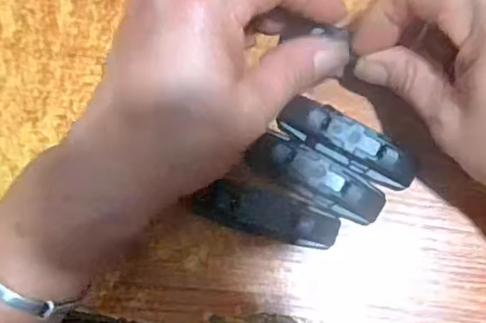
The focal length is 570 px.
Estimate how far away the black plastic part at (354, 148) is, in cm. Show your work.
Edge pixels: (285, 106), (413, 177)
True size ≈ 7.3 cm
Size in pixels = √((413 − 285)² + (177 − 106)²) = 146 px
Distance from the camera = focal length × true size / size in pixels = 570 × 7.3 / 146 = 28.5 cm
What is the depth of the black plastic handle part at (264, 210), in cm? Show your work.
Edge pixels: (192, 197), (338, 233)
True size ≈ 7.5 cm
Size in pixels = √((338 − 192)² + (233 − 197)²) = 150 px
Distance from the camera = focal length × true size / size in pixels = 570 × 7.5 / 150 = 28.5 cm
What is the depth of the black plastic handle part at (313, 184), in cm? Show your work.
Edge pixels: (251, 145), (380, 212)
True size ≈ 7.2 cm
Size in pixels = √((380 − 251)² + (212 − 145)²) = 145 px
Distance from the camera = focal length × true size / size in pixels = 570 × 7.2 / 145 = 28.3 cm
